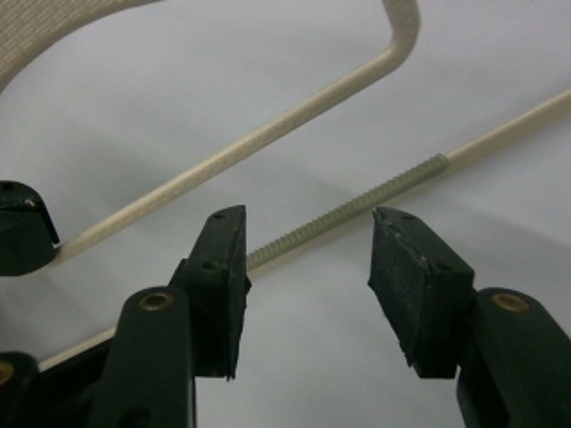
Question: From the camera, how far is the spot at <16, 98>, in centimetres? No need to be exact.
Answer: 27 centimetres

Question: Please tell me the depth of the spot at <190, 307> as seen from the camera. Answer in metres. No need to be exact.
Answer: 0.07 metres

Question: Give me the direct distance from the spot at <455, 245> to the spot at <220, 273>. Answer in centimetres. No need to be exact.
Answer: 10 centimetres

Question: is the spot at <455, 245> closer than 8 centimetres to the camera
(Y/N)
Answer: N

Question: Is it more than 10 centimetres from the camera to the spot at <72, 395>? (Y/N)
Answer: N

